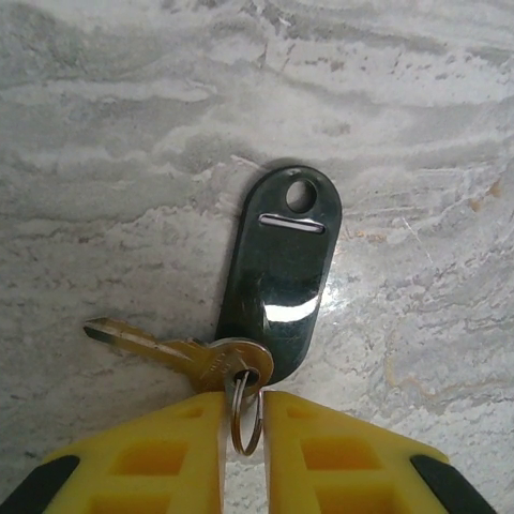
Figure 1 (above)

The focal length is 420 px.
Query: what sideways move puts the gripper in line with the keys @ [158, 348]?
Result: Left 1.7cm
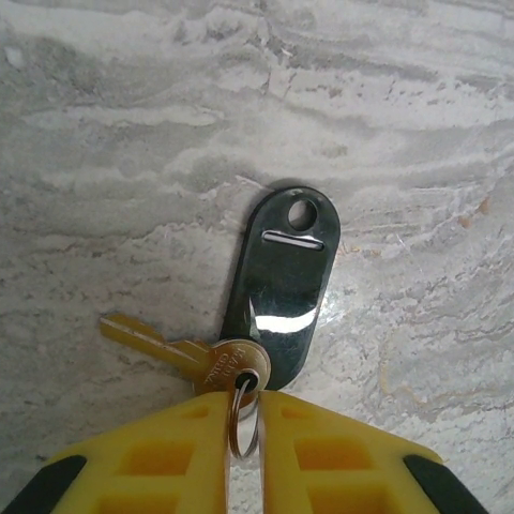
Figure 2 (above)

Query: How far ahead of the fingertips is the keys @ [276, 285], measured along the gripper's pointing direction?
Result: 1.3cm
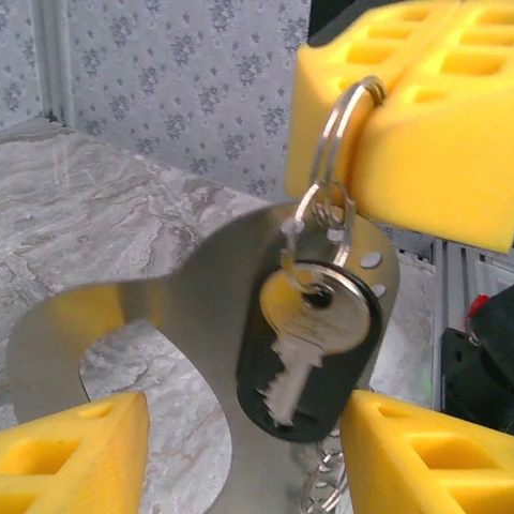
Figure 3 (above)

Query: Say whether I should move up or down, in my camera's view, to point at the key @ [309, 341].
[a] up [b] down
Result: a
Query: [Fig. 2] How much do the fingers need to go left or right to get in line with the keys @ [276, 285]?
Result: Right 0.7cm
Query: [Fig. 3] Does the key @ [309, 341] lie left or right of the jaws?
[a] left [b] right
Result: b
